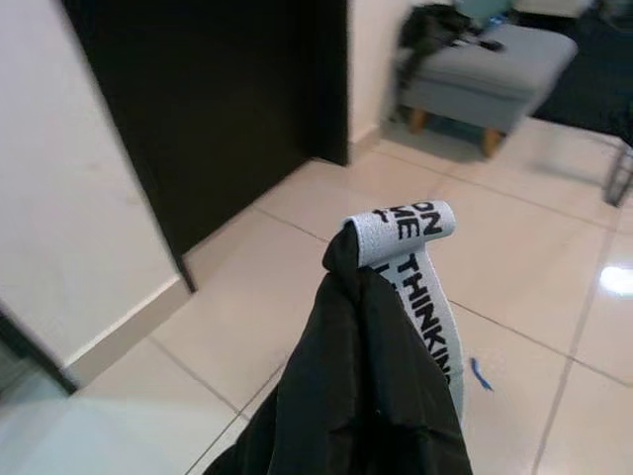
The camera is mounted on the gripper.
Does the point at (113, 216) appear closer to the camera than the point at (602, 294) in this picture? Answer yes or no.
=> Yes.
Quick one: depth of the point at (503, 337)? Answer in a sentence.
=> The image puts the point at (503, 337) at a depth of 39.1 inches.
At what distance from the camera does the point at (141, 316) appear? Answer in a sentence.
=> The range from the camera to the point at (141, 316) is 40.3 inches.
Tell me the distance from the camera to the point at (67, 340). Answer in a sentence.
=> The estimated depth of the point at (67, 340) from the camera is 35.1 inches.
